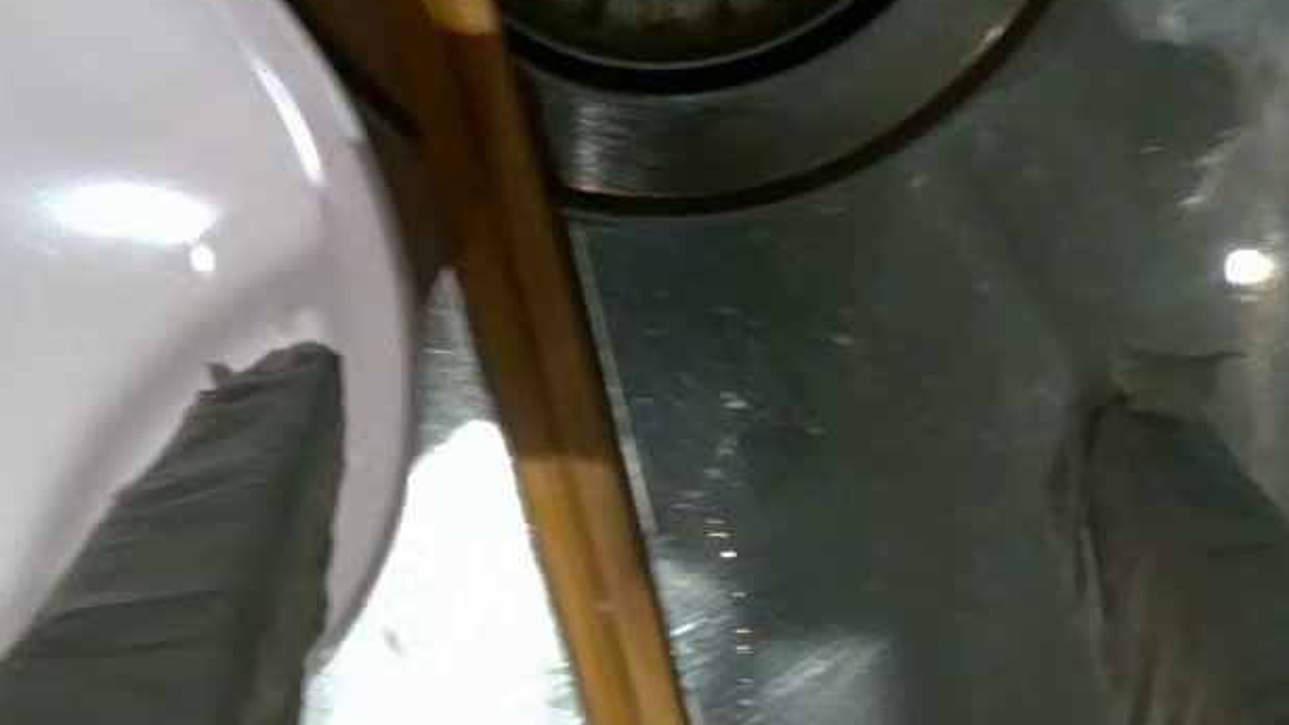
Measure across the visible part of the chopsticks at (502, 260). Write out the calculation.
Physical size ≈ 1.5 cm
Edge pixels: (458, 273), (563, 244)
Size in the image = √((563 - 458)² + (273 - 244)²) = 109 px
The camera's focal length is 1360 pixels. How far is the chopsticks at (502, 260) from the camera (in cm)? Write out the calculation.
Distance from the camera = focal length · physical size / size in the image = 1360 · 1.5 / 109 = 18.7 cm
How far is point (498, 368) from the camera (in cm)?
19.2
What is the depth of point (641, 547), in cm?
20.2
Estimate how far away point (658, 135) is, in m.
0.187
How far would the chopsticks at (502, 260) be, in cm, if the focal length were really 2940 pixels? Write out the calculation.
Distance from the camera = focal length · physical size / size in the image = 2940 · 1.5 / 109 = 40.5 cm
